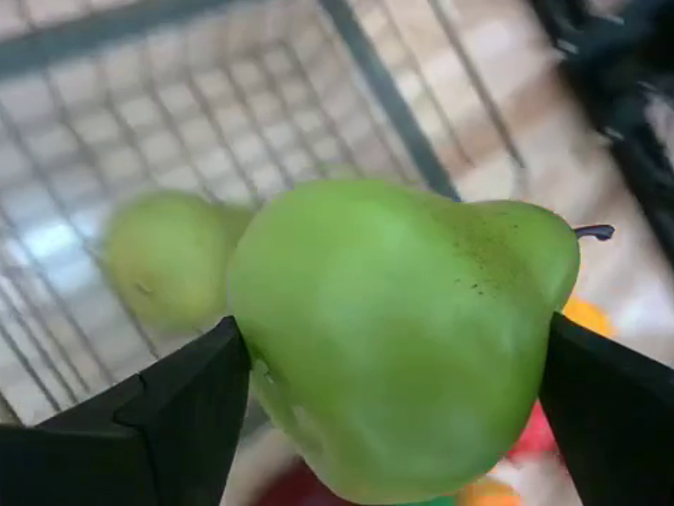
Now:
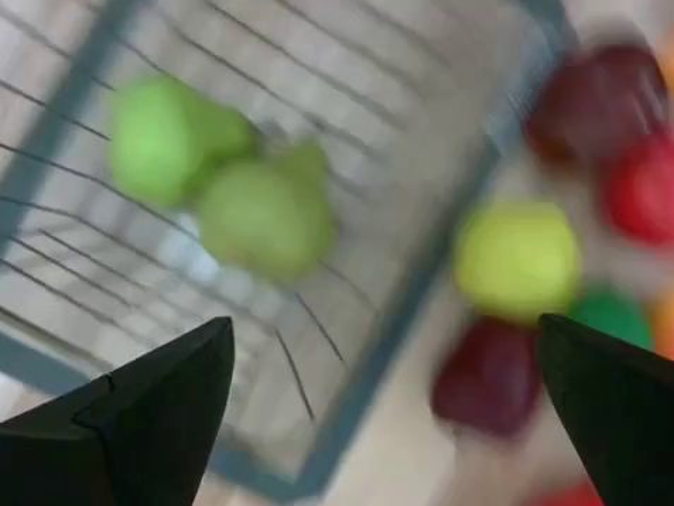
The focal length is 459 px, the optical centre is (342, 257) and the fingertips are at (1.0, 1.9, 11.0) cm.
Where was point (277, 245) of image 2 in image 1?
[188, 284]
